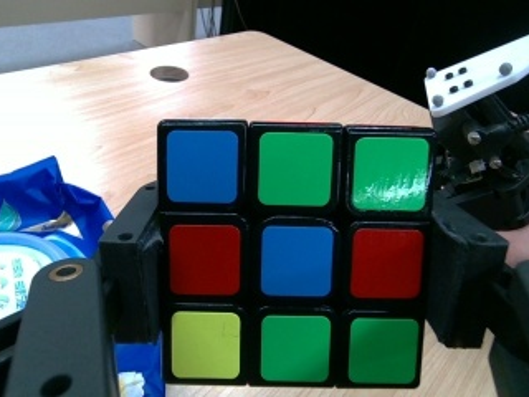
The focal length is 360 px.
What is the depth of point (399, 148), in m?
0.082
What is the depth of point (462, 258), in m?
0.071
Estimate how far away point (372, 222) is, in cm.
8.1
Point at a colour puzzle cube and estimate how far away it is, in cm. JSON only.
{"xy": [296, 199], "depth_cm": 8.3}
